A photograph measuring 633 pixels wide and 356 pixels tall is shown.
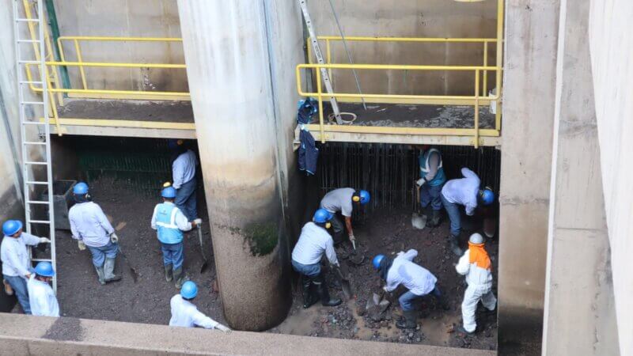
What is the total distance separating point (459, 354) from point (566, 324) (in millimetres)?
1631

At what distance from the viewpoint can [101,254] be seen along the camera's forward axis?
35.9ft

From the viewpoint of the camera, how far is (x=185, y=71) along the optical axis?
11.9 meters

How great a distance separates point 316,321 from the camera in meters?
10.2

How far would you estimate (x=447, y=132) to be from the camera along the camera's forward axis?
10.0m

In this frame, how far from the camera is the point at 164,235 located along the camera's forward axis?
10.5 m

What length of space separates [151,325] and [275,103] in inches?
121

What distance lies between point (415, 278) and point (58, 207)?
5599mm

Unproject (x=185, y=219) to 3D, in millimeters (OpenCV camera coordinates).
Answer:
(-1784, 566, 10539)

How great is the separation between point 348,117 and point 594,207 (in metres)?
5.34

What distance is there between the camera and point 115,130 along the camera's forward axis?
36.0 ft

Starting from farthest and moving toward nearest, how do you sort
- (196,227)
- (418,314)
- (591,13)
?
(196,227)
(418,314)
(591,13)

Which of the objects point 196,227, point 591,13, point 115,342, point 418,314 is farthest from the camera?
point 196,227

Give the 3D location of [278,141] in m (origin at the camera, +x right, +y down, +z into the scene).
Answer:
(-0.49, -0.47, 9.87)

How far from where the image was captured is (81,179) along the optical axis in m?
12.6

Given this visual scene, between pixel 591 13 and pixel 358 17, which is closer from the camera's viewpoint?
pixel 591 13

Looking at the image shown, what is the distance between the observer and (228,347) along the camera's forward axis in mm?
8188

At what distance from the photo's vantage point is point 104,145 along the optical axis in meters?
12.5

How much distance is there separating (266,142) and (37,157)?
3869 millimetres

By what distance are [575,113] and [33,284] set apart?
23.1 ft

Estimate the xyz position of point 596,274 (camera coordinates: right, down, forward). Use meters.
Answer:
(2.22, 0.76, 6.14)

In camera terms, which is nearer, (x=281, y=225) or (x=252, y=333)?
(x=252, y=333)
